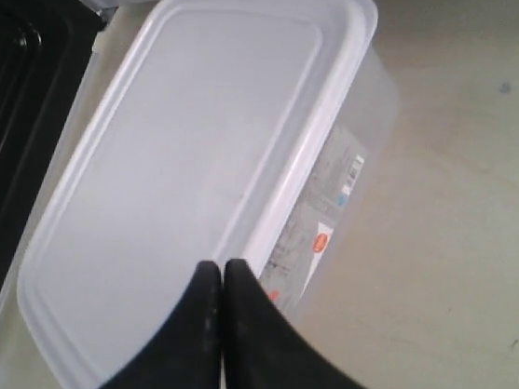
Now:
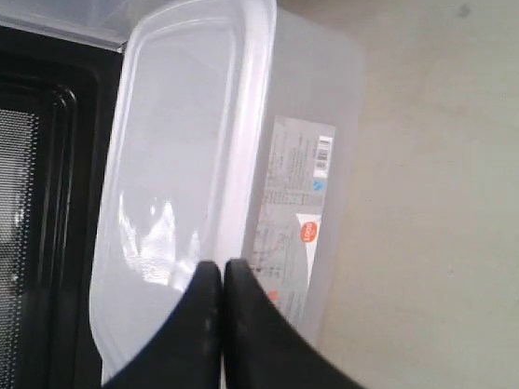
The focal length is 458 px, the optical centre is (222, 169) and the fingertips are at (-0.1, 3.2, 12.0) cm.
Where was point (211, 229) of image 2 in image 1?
[246, 210]
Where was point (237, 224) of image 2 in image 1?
[281, 213]
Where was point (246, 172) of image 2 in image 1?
[304, 167]
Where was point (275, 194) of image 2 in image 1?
[312, 196]
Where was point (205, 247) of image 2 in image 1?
[233, 228]
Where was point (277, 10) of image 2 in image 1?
[375, 23]
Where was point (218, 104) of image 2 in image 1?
[283, 95]
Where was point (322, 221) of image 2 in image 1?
[332, 236]
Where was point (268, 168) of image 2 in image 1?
[316, 169]
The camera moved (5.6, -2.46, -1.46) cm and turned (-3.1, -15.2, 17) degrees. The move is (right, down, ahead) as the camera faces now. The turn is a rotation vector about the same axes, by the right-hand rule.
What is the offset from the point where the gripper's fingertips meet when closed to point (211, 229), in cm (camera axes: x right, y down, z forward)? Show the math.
In image 1: (246, 210)
Lens distortion: small
Without the rotation = (246, 210) rotated by (3.1, 15.2, -17) degrees = (379, 159)
Parallax in x = 379 − 211 = 168 px
Pixels from centre = 379 − 222 = 157 px
Depth = (focal length × move right − pixels from centre × move ahead) ÷ parallax = (458 × 5.6 − 157 × (-1.46)) ÷ 168 = (2564.8 − (-229.22)) ÷ 168 = 2794.02 ÷ 168 = 16.6 cm
Right of the camera = (x − centre x) × depth ÷ focal length = (211 − 222) × 16.6 ÷ 458 = -0.4 cm
Down from the camera = (y − centre y) × depth ÷ focal length = (229 − 169) × 16.6 ÷ 458 = 2.2 cm
From the fingertips = (right, down, depth) − fingertips = (-0.4, 2.2, 16.6) − (-0.1, 3.2, 12.0) = (-0.3, -1.0, 4.6) cm
Would closing now pinch that exact spot? no
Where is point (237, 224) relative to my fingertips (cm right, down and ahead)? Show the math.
In image 1: (281, 213)
Lens distortion: small
Without the rotation = (281, 213) rotated by (3.1, 15.2, -17) degrees = (418, 151)
Parallax in x = 418 − 237 = 181 px
Pixels from centre = 418 − 222 = 196 px
Depth = (focal length × move right − pixels from centre × move ahead) ÷ parallax = (458 × 5.6 − 196 × (-1.46)) ÷ 181 = (2564.8 − (-286.16)) ÷ 181 = 2850.96 ÷ 181 = 15.8 cm
Right of the camera = (x − centre x) × depth ÷ focal length = (237 − 222) × 15.8 ÷ 458 = 0.5 cm
Down from the camera = (y − centre y) × depth ÷ focal length = (224 − 169) × 15.8 ÷ 458 = 1.9 cm
From the fingertips = (right, down, depth) − fingertips = (0.5, 1.9, 15.8) − (-0.1, 3.2, 12.0) = (0.6, -1.3, 3.8) cm
Would closing now pinch that exact spot? no
